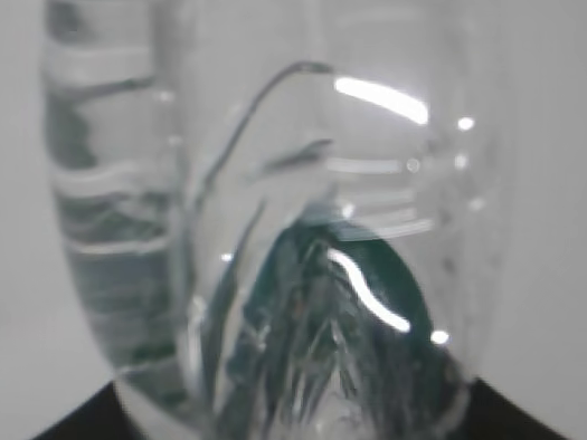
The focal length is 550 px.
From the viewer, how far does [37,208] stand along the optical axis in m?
0.30

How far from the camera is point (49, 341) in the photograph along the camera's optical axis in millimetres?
322

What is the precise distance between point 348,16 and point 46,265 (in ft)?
0.77

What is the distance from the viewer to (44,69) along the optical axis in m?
0.30

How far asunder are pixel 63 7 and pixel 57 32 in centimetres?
1.5

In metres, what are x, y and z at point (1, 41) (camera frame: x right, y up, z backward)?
(-0.145, 0.089, -0.273)

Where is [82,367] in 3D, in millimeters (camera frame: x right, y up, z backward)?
(-135, -94, -355)

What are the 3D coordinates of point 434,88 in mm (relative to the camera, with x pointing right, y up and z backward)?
(87, 82, -339)

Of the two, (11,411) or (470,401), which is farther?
(11,411)

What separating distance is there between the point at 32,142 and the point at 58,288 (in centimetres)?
8.7

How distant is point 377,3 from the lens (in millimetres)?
342

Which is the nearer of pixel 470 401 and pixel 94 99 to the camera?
pixel 470 401

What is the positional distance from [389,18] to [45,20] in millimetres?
201

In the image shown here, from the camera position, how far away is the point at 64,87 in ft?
1.01

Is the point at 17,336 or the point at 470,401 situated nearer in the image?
the point at 470,401

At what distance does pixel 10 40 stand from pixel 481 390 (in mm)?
286

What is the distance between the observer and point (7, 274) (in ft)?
0.93

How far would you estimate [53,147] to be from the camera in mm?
309

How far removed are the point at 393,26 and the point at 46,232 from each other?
24.1 cm

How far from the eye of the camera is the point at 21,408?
0.985ft

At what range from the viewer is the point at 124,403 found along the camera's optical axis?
8.1cm
